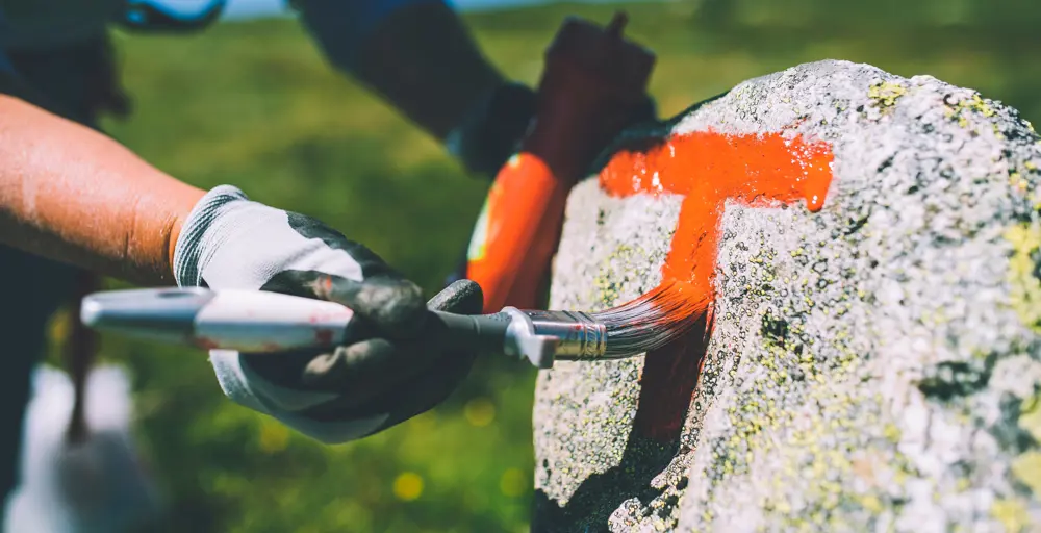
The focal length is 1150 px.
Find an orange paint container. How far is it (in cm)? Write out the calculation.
Location: (556, 157)
Edges: (485, 309), (623, 16)
Size in the image = √((623 − 485)² + (309 − 16)²) = 324 px
Real size ≈ 18.9 cm
Depth = focal length × real size / size in the image = 1150 × 18.9 / 324 = 67.1 cm
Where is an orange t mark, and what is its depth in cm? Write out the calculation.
Location: (700, 233)
Edges: (639, 433), (741, 135)
Size in the image = √((741 − 639)² + (433 − 135)²) = 315 px
Real size ≈ 14.8 cm
Depth = focal length × real size / size in the image = 1150 × 14.8 / 315 = 54.0 cm
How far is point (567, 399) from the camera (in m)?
0.61
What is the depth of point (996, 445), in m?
0.41
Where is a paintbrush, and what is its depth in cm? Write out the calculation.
Location: (340, 325)
Edges: (80, 314), (684, 330)
Size in the image = √((684 − 80)² + (330 − 314)²) = 604 px
Real size ≈ 23.7 cm
Depth = focal length × real size / size in the image = 1150 × 23.7 / 604 = 45.1 cm
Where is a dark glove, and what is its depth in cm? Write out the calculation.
Location: (332, 276)
Edges: (188, 218), (434, 405)
Size in the image = √((434 − 188)² + (405 − 218)²) = 309 px
Real size ≈ 12.8 cm
Depth = focal length × real size / size in the image = 1150 × 12.8 / 309 = 47.6 cm
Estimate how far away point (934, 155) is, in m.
0.44
